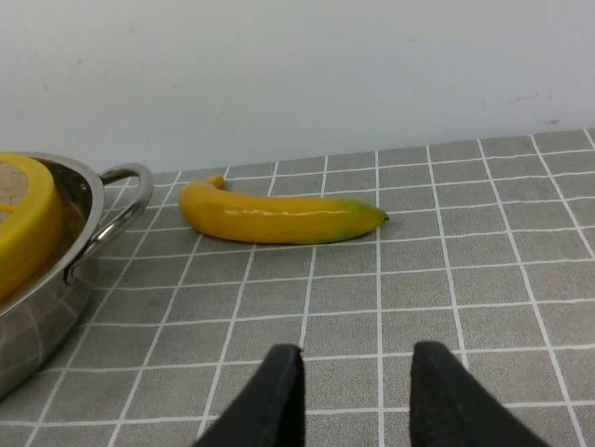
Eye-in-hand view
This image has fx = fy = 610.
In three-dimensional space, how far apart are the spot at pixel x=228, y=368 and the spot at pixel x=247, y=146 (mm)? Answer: Looks like 257 millimeters.
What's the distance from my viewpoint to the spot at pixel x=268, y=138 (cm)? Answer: The spot at pixel x=268, y=138 sits about 56.6 centimeters away.
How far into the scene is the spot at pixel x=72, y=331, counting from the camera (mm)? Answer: Roughly 429 millimeters.
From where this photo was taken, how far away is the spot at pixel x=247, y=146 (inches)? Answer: Looks like 22.6 inches.
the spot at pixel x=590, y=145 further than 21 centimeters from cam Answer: yep
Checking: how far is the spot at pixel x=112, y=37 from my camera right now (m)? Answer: About 0.521 meters.
